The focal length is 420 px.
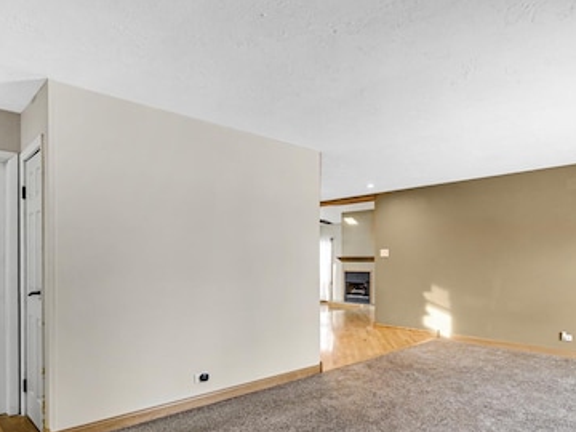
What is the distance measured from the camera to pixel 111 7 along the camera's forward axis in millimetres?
2124

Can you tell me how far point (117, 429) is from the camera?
296 cm

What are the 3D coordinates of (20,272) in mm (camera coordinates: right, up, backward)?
(-2021, -465, -3478)

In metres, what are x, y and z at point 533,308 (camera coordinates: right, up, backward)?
(3.19, -1.19, -4.95)

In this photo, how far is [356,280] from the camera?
9.90m

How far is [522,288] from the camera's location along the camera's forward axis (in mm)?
5079

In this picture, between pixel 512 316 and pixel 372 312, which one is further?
pixel 372 312

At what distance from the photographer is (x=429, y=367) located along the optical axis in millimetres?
4334

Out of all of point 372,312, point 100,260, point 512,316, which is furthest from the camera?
point 372,312

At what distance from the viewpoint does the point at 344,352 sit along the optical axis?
5226 mm

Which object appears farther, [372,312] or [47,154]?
[372,312]

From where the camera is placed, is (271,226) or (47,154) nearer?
(47,154)

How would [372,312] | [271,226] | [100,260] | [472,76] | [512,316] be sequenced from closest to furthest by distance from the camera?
[472,76]
[100,260]
[271,226]
[512,316]
[372,312]

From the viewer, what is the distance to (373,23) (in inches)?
83.2

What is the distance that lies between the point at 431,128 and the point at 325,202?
4605mm

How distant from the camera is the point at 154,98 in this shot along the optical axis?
3223 mm

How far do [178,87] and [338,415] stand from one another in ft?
8.62

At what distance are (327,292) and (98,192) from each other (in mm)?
8595

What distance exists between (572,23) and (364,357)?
4006mm

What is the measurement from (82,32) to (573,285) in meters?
5.31

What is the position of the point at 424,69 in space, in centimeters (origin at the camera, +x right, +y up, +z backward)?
(85, 88, -256)

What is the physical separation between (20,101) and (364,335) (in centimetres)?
503

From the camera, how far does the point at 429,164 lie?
4.92 meters
